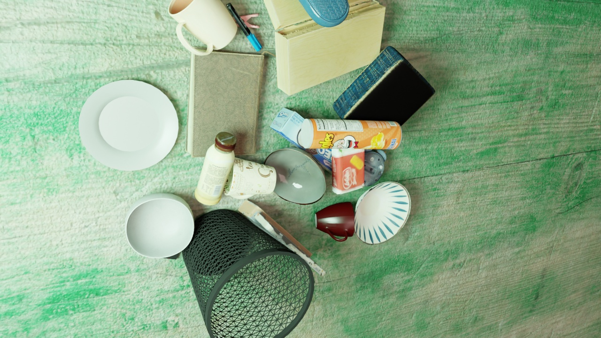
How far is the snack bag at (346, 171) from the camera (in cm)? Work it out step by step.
Edge pixels: (348, 148), (348, 192)
Real size across the line of sight ≈ 10.1 cm
Size in the image = 192 − 148 = 44 px
Focal length ≈ 430 px
Distance from the camera = focal length × real size ÷ size in the image = 430 × 10.1 ÷ 44 = 98.7 cm
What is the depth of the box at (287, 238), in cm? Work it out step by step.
Edge pixels: (241, 204), (325, 273)
Real size across the line of sight ≈ 24.6 cm
Size in the image = √((325 − 241)² + (273 − 204)²) = 109 px
Distance from the camera = focal length × real size ÷ size in the image = 430 × 24.6 ÷ 109 = 97.0 cm
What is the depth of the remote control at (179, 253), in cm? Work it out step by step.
Edge pixels: (191, 210), (169, 259)
Real size across the line of sight ≈ 11.5 cm
Size in the image = √((191 − 169)² + (259 − 210)²) = 54 px
Distance from the camera = focal length × real size ÷ size in the image = 430 × 11.5 ÷ 54 = 91.6 cm
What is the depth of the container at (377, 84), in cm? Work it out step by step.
Edge pixels: (341, 118), (403, 56)
Real size across the line of sight ≈ 19.9 cm
Size in the image = √((403 − 341)² + (118 − 56)²) = 88 px
Distance from the camera = focal length × real size ÷ size in the image = 430 × 19.9 ÷ 88 = 97.2 cm
